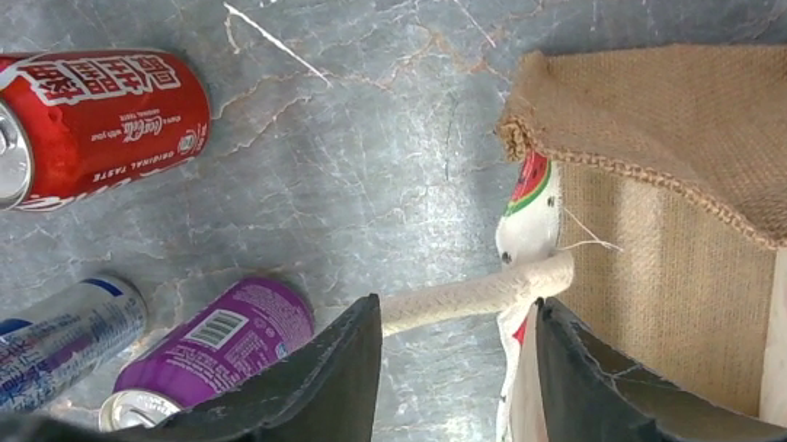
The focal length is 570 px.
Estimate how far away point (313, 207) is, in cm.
32.7
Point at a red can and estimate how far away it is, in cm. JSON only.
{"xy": [95, 121], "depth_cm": 23.5}
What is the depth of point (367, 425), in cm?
12.4
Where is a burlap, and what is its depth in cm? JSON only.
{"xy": [771, 141], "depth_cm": 17.3}
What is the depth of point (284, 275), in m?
0.348
